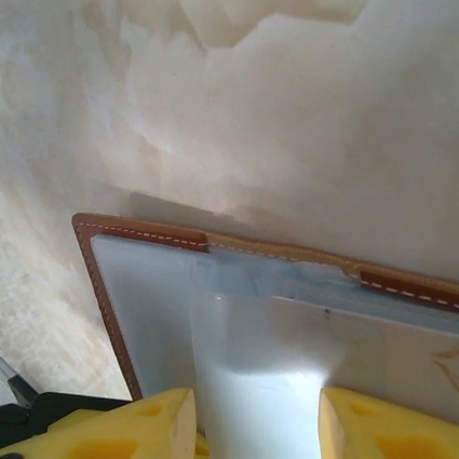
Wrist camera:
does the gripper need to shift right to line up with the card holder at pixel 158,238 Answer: Nope
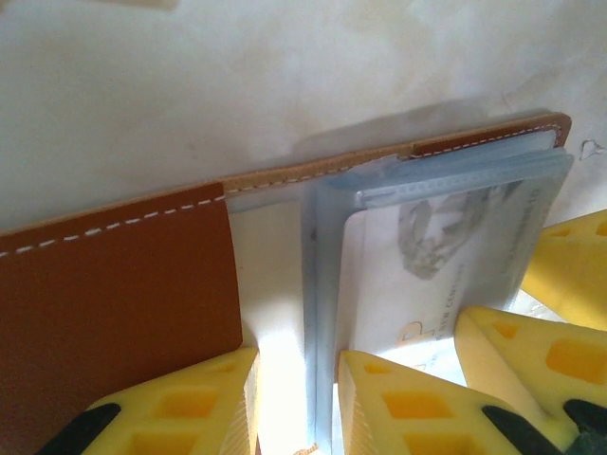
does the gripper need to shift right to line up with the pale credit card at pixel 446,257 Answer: Yep
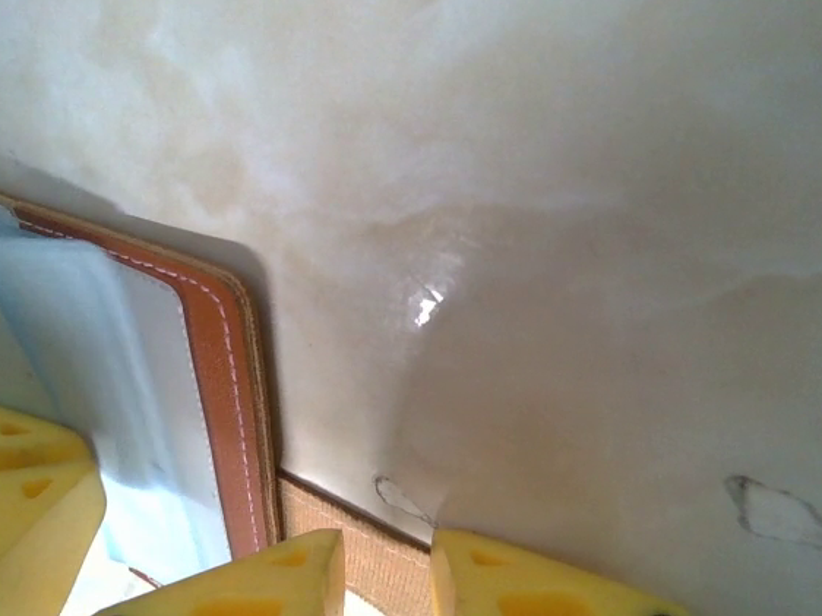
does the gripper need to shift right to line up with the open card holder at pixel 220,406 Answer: Nope
